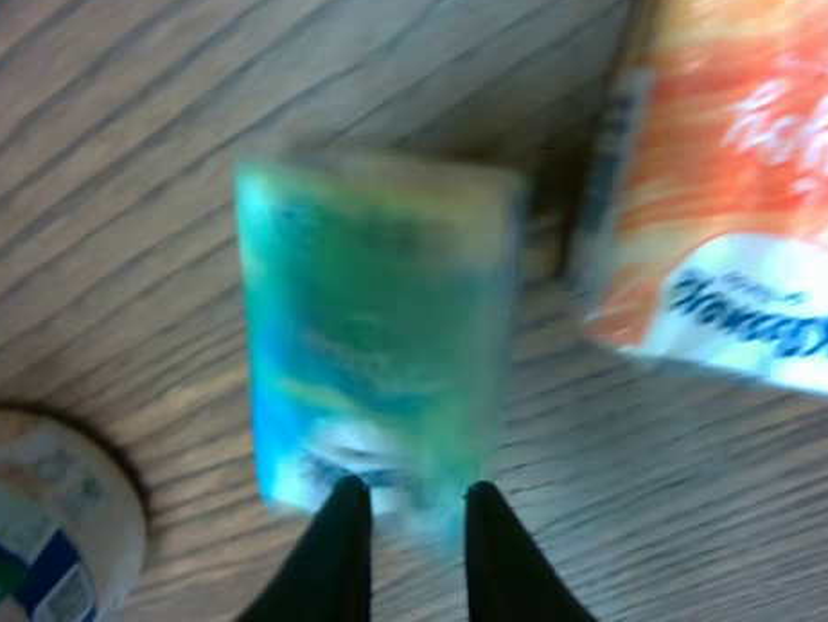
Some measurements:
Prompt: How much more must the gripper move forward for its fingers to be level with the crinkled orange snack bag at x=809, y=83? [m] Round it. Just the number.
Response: 0.02

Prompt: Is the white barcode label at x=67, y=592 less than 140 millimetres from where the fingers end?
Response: yep

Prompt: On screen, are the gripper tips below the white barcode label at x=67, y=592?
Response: nope

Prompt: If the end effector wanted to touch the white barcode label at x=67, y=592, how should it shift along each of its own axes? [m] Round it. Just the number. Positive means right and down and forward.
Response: [-0.08, 0.04, 0.01]

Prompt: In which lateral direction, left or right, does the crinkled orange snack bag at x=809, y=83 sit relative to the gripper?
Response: right

